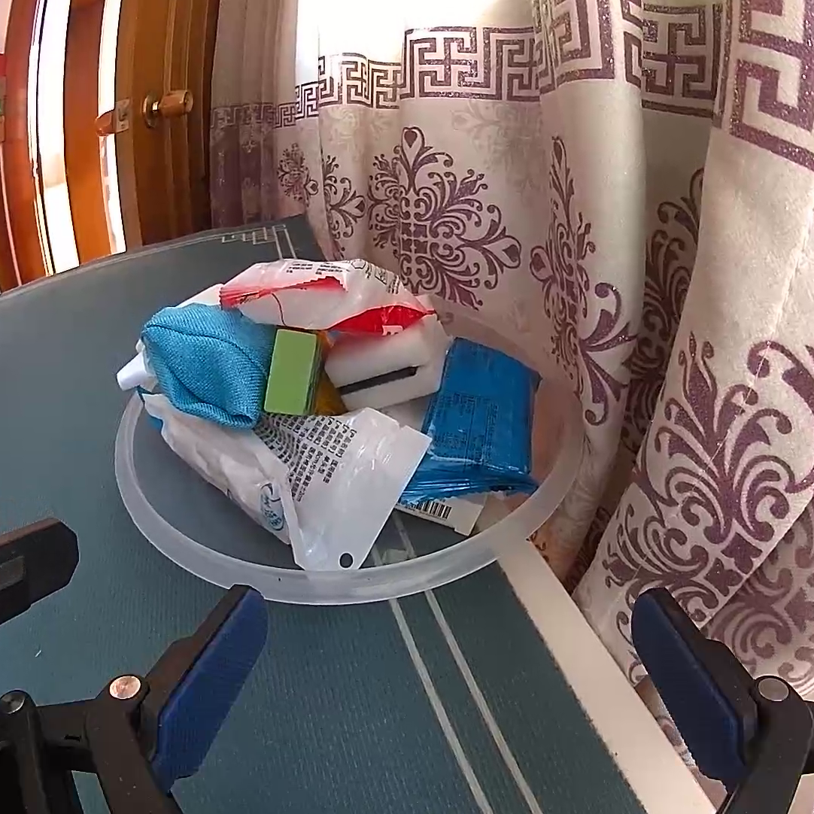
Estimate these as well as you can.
Would a gripper moving from the blue packet at x=484, y=418 to the red-and-white packet at x=325, y=298 need to go rightward in the frame?

No.

Suppose a caption reads 'the green block at x=293, y=373 appears on the right side of the blue packet at x=484, y=418'. Is the caption in error?

Yes.

